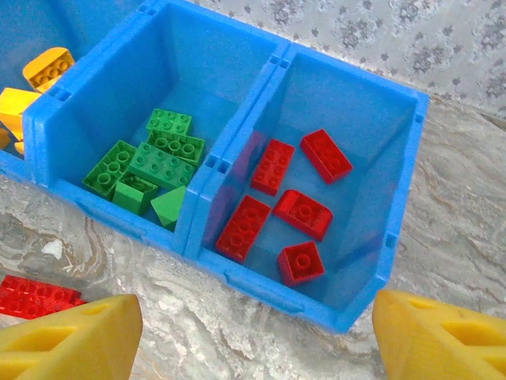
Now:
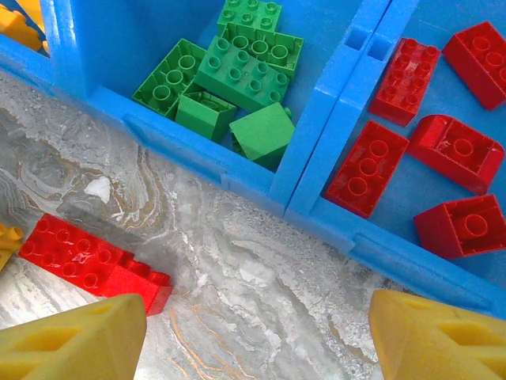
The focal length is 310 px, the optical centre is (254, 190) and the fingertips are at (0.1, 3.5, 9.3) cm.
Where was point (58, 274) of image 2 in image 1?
[22, 316]
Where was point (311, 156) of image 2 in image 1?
[190, 227]
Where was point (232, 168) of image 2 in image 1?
[148, 231]
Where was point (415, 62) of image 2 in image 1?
[278, 155]
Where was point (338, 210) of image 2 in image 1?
[215, 256]
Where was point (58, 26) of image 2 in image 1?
[34, 144]
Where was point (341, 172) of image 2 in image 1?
[226, 230]
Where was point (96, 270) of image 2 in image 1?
[52, 309]
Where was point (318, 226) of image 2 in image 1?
[202, 267]
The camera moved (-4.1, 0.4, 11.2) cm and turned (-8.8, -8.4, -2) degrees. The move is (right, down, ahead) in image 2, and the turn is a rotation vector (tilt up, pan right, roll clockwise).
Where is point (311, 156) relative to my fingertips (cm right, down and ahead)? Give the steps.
In image 1: (190, 227)
Lens distortion: small
With the camera's turn undone = (190, 227) rotated by (8.8, 8.4, 2) degrees = (236, 177)
Disparity in x = 236 - 311 = -75 px
Pixels from centre = 236 - 254 = -18 px
Depth = (focal length * move right - pixels from centre * move ahead) / disparity = (310 * (-4.1) - (-18) * 11.2) / (-75) = (-1271 - (-201.6)) / (-75) = -1069.4 / (-75) = 14.3 cm
Right of the camera = (x - centre x) * depth / focal length = (311 - 254) * 14.3 / 310 = 2.6 cm
Down from the camera = (y - centre y) * depth / focal length = (156 - 190) * 14.3 / 310 = -1.6 cm
Offset = (right, down, depth) - fingertips = (2.6, -1.6, 14.3) - (0.1, 3.5, 9.3) = (2.5, -5.1, 5.0) cm
If I closed now, would that point be between the fingertips? no
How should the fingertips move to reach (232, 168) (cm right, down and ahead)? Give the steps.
In image 1: (148, 231)
Lens distortion: small
With the camera's turn undone = (148, 231) rotated by (8.8, 8.4, 2) degrees = (197, 180)
Disparity in x = 197 - 232 = -35 px
Pixels from centre = 197 - 254 = -57 px
Depth = (focal length * move right - pixels from centre * move ahead) / disparity = (310 * (-4.1) - (-57) * 11.2) / (-35) = (-1271 - (-638.4)) / (-35) = -632.6 / (-35) = 18.1 cm
Right of the camera = (x - centre x) * depth / focal length = (232 - 254) * 18.1 / 310 = -1.3 cm
Down from the camera = (y - centre y) * depth / focal length = (168 - 190) * 18.1 / 310 = -1.3 cm
Offset = (right, down, depth) - fingertips = (-1.3, -1.3, 18.1) - (0.1, 3.5, 9.3) = (-1.4, -4.8, 8.8) cm
If I closed now, would that point be between the fingertips? no
